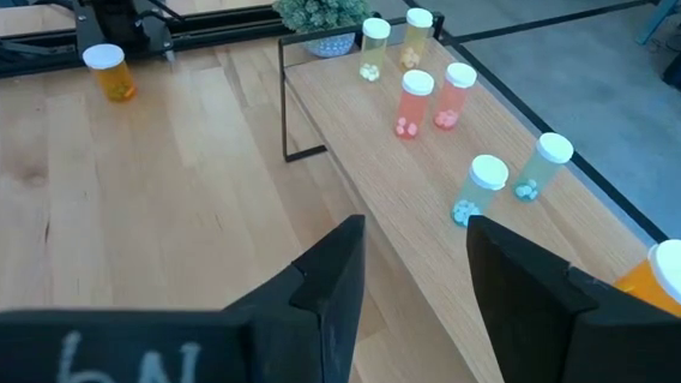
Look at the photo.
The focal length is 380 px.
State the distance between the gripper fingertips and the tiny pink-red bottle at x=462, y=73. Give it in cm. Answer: Approximately 26.3 cm.
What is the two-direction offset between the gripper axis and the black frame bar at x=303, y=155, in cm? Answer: Move 10.9 cm to the left and 10.7 cm down.
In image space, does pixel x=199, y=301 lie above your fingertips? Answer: No.
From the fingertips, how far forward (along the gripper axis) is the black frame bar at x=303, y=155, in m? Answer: That'd be 0.403 m.
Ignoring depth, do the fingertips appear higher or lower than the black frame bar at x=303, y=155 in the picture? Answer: The fingertips are lower in the picture.
